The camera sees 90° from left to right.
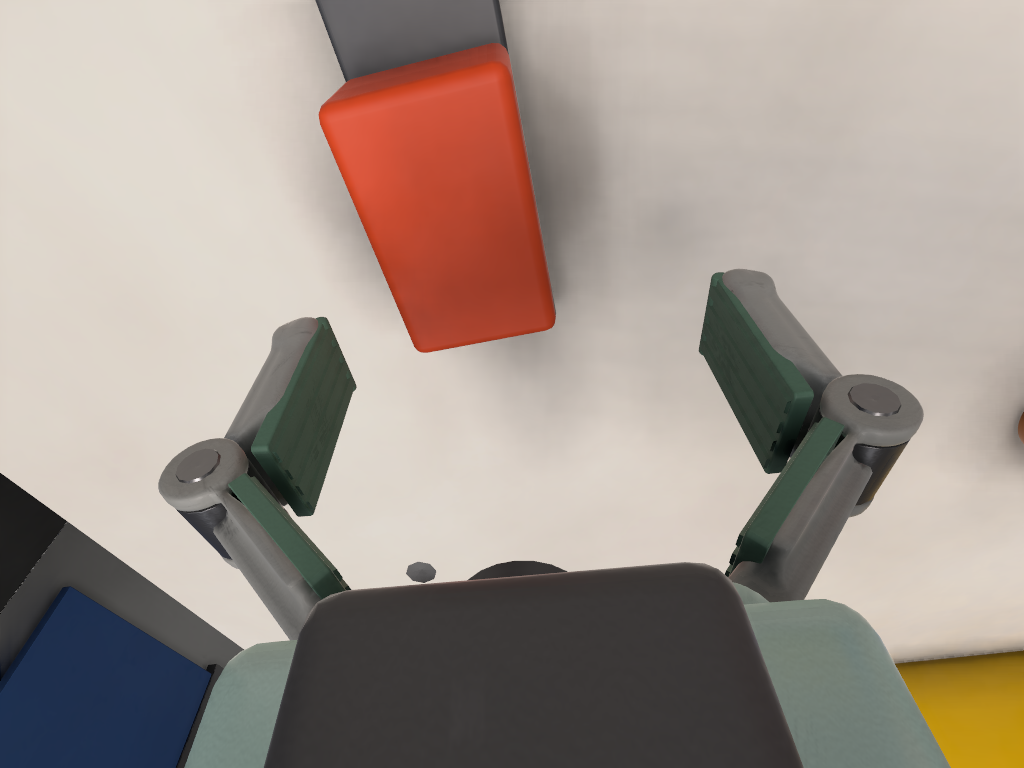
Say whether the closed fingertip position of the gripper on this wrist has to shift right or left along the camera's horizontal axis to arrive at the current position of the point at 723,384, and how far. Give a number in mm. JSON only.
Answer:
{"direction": "right", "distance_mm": 49}

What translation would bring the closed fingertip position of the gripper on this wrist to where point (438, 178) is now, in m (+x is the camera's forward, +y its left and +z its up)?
(0.001, 0.022, 0.041)

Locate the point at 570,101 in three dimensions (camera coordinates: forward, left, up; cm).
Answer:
(16.9, -1.9, 9.4)

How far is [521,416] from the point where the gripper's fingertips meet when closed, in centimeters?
13.3

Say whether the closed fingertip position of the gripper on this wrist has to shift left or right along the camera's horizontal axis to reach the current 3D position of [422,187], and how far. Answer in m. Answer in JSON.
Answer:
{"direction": "left", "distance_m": 0.026}

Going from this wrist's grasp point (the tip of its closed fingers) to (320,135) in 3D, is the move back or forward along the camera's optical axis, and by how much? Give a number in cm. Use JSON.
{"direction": "forward", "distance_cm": 3.8}

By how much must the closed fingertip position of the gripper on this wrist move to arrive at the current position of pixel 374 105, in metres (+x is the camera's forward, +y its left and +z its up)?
(-0.011, 0.036, 0.054)

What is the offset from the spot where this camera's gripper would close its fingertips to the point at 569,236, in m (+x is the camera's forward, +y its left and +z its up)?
(0.065, -0.020, 0.044)

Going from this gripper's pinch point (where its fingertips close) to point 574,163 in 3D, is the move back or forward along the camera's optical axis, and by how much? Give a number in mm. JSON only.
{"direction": "forward", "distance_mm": 46}

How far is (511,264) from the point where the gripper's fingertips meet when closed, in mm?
28

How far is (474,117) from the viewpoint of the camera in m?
0.13

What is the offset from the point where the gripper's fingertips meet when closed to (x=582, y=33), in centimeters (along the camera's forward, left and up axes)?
(2.1, -1.9, 9.4)

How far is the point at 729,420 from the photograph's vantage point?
0.27 metres

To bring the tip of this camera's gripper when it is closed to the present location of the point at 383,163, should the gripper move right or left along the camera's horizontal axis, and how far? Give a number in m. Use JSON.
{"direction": "left", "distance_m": 0.036}

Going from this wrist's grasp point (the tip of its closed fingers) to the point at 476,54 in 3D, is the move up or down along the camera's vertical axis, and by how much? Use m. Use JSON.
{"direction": "up", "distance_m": 0.072}

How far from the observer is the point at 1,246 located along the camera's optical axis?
197 millimetres

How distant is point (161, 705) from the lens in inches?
38.51

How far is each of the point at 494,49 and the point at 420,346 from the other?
8.9 cm

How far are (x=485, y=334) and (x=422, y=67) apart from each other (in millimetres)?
78

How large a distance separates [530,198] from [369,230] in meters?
0.05
